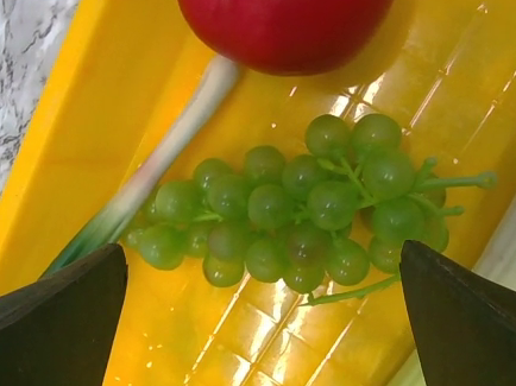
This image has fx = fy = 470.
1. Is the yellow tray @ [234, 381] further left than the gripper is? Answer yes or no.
Yes.
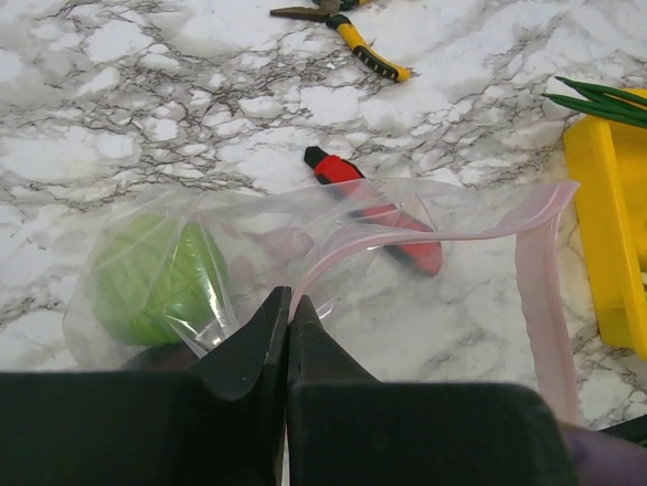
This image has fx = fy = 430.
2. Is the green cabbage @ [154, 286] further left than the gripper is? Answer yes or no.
Yes.
